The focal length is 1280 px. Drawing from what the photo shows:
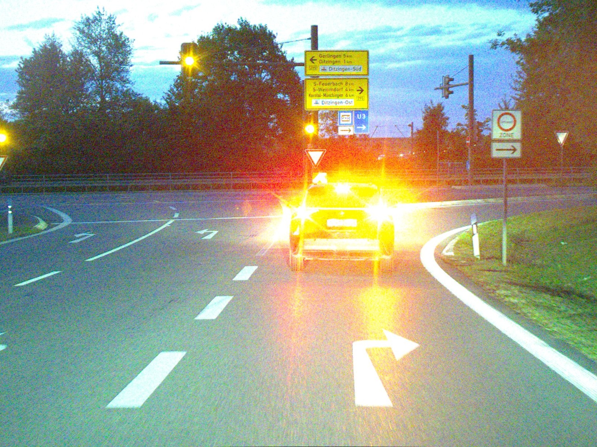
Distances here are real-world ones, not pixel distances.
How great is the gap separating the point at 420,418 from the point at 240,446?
1555mm

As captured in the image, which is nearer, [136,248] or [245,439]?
[245,439]

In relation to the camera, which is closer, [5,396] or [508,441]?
[508,441]

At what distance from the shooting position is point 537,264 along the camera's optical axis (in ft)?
92.7

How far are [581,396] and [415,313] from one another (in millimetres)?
6385

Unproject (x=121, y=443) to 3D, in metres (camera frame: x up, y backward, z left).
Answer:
(-1.36, -8.00, 1.11)

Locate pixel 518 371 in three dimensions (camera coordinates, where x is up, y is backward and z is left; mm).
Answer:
(-1298, -11229, -1934)

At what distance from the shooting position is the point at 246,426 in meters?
8.52

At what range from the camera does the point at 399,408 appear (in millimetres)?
9284

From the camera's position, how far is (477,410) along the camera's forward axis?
927 centimetres

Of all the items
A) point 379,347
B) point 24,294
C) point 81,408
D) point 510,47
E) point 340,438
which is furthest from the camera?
point 510,47

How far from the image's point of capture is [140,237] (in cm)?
3596

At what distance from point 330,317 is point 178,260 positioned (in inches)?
445

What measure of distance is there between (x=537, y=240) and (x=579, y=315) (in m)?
17.8

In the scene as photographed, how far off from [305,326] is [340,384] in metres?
4.25

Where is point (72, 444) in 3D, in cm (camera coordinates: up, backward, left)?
(-137, -799, 141)

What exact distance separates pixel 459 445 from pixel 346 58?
42412mm

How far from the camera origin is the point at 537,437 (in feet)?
27.1

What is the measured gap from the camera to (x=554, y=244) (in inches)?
1270

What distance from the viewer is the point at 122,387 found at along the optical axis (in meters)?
10.2

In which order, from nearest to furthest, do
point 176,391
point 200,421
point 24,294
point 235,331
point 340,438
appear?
1. point 340,438
2. point 200,421
3. point 176,391
4. point 235,331
5. point 24,294

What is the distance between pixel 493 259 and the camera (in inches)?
1055

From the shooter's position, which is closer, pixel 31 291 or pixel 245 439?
pixel 245 439
